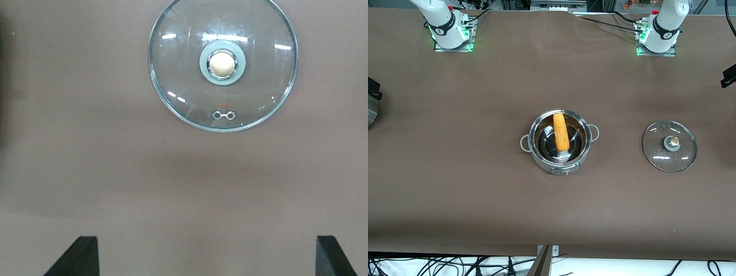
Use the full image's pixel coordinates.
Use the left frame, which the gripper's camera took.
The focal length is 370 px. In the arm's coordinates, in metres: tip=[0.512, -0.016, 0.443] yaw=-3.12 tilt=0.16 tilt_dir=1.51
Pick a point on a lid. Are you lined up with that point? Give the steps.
Lid: at (223, 56)
Where the gripper would land: (228, 80)
Error right in the image ~ -0.005 m
Error up in the image ~ 0.038 m
Image right, in the arm's axes = (cos(yaw), sin(yaw)) = (cos(-3.12), sin(-3.12)) = (-1.000, -0.022)
Image up, in the arm's axes = (-sin(yaw), cos(yaw)) = (0.022, -1.000)
Move = error right * image right + error up * image up = -0.005 * (-1.000, -0.022) + 0.038 * (0.022, -1.000) = (0.006, -0.038) m
Goal = tip + move = (0.512, -0.016) + (0.006, -0.038) = (0.518, -0.054) m
Length of the move = sqrt(0.006**2 + (-0.038)**2) = 0.038 m
Lined up (within 0.02 m)? 0.038 >= 0.02, so no
